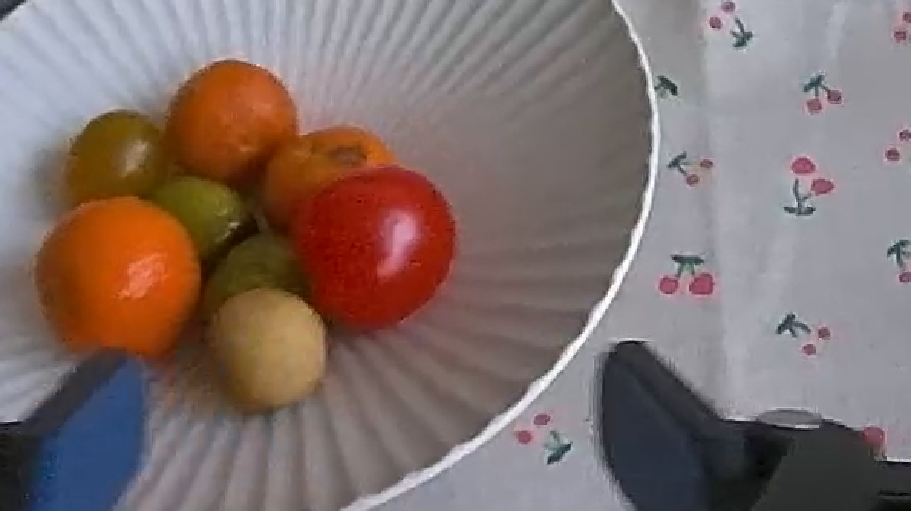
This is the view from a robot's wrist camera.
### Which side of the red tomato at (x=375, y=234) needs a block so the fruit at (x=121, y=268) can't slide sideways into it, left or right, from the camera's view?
left

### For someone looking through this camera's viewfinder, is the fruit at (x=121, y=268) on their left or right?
left

